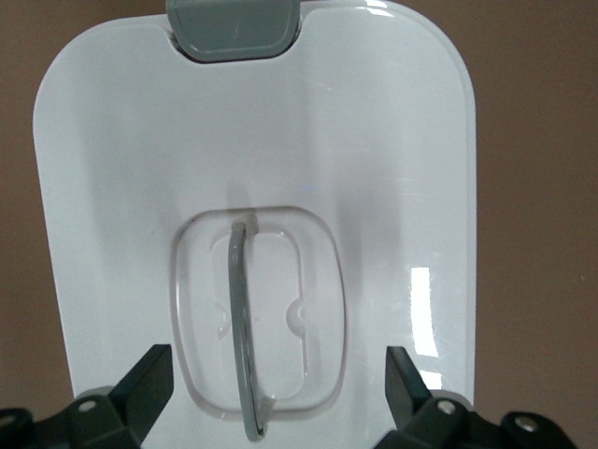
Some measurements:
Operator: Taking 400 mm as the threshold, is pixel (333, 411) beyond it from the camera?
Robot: No
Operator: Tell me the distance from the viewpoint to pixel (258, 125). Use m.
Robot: Pixel (258, 125) has a depth from the camera of 0.184 m.
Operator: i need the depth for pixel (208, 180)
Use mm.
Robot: From the lens, pixel (208, 180) is about 191 mm away.
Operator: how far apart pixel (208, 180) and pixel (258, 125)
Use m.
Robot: A straight line from pixel (208, 180) to pixel (258, 125) would be 0.038 m long.
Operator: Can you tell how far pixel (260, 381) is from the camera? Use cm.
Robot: The z-distance from the camera to pixel (260, 381) is 21.5 cm.
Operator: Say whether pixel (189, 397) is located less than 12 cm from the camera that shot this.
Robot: No
